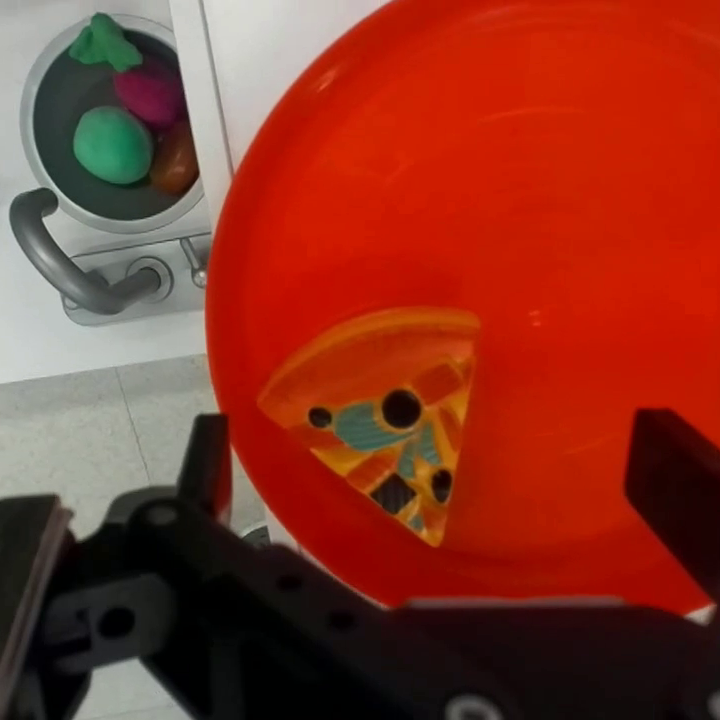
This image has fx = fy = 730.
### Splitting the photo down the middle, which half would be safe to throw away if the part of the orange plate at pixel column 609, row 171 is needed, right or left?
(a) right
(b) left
b

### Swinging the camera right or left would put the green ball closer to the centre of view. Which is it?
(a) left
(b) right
a

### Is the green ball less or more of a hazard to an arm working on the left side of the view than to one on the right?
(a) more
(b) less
a

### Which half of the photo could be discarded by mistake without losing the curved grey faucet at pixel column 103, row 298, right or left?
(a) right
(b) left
a

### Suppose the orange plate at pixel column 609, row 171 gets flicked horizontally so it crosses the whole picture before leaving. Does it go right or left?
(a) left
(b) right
a

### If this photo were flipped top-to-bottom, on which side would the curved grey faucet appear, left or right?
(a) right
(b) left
b

